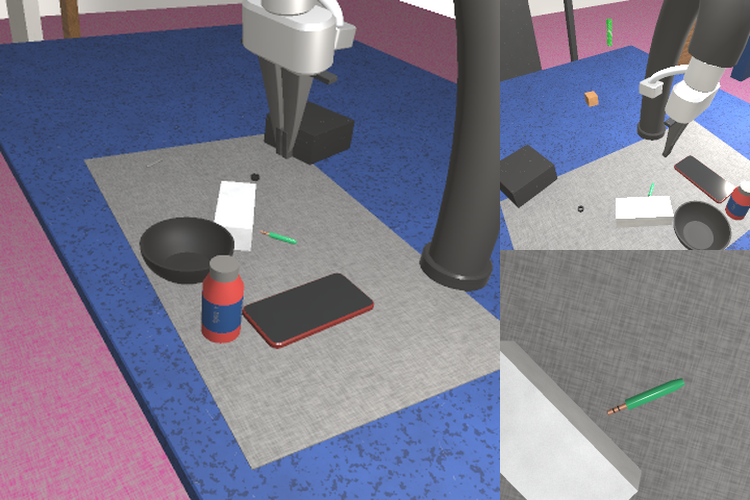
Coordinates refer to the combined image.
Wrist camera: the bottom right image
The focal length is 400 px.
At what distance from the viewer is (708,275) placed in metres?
0.249

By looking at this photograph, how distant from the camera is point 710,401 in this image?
0.256 metres

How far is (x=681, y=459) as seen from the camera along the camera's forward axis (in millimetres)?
261

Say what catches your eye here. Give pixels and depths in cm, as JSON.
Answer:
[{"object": "plug", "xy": [648, 395], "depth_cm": 25.2}, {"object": "block", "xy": [539, 439], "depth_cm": 23.3}]

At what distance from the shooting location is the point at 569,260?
25.7cm

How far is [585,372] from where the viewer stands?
263 mm

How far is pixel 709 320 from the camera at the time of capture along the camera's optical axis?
251 millimetres

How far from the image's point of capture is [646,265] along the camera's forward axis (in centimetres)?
25.3

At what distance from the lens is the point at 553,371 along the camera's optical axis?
0.870ft

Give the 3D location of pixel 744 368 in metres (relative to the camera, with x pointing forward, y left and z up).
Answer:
(0.252, -0.077, 0.004)
